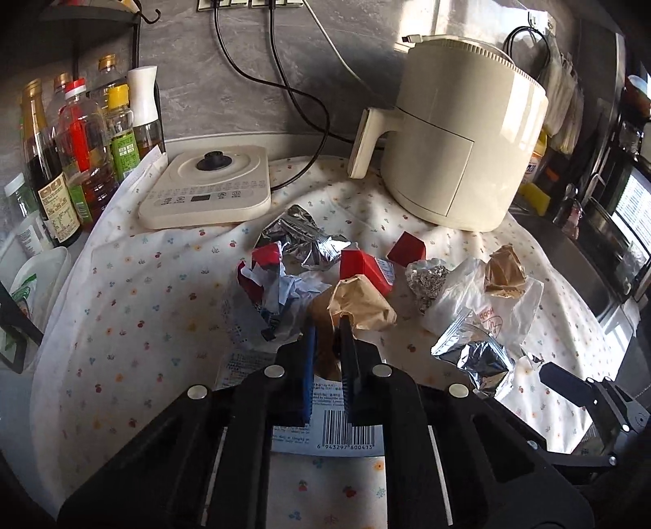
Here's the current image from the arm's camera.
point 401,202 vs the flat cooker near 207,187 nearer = the flat cooker near 207,187
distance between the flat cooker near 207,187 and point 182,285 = 6 in
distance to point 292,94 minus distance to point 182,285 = 6 in
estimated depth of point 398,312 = 8 in
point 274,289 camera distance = 5 in
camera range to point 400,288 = 9 in
